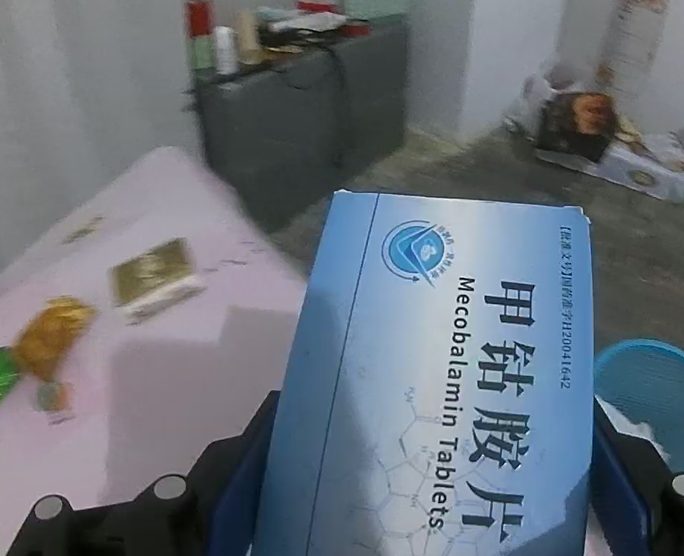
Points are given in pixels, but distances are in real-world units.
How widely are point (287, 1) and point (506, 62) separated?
0.691m

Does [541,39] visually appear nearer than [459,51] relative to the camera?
No

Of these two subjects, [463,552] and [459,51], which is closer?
[463,552]

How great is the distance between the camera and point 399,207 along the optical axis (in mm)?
122

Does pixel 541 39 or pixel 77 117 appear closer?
pixel 77 117

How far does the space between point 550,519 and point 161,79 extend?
3.250 ft

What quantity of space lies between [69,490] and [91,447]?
0.039 meters

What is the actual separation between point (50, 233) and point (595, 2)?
5.348 ft

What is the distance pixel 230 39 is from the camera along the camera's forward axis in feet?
2.785

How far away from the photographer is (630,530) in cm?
6.4

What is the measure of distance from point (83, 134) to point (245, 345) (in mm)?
721

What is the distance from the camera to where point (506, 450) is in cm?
8.4

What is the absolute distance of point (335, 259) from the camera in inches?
4.64

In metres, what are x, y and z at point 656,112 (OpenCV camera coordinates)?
(1.020, -0.571, 1.186)

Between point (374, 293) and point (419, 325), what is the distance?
1.4 centimetres

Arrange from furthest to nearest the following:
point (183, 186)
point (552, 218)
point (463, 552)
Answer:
point (183, 186) → point (552, 218) → point (463, 552)

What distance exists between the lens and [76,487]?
0.263 metres

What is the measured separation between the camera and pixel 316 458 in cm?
9.4

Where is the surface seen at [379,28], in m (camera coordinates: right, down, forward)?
(0.069, -0.610, 1.003)

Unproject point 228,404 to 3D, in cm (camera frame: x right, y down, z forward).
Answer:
(-8.1, 8.6, 30.4)

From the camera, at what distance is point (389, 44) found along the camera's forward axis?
3.403 ft

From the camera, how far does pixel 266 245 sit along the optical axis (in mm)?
436

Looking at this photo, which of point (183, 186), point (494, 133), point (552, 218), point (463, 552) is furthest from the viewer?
point (494, 133)
